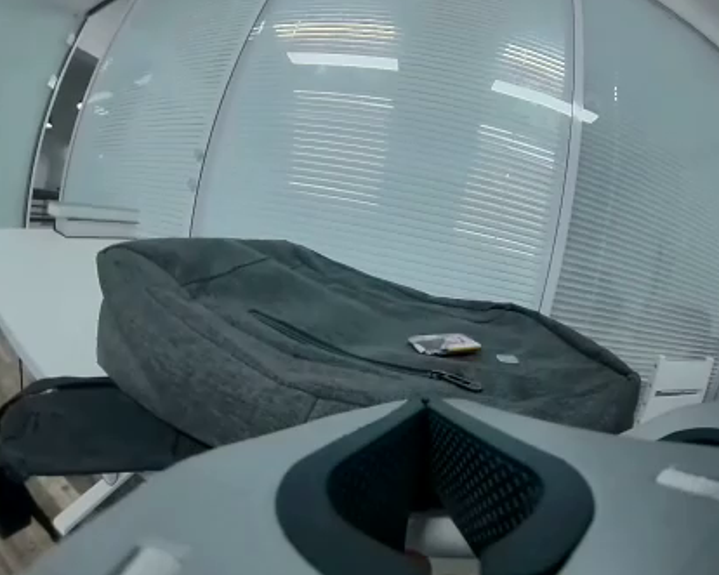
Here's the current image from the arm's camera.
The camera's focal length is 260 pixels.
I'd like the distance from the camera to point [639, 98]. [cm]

42.8

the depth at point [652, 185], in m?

0.471

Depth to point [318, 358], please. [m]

0.180

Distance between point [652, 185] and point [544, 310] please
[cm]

59.3

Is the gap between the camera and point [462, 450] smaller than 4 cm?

No

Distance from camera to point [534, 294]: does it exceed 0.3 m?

Yes

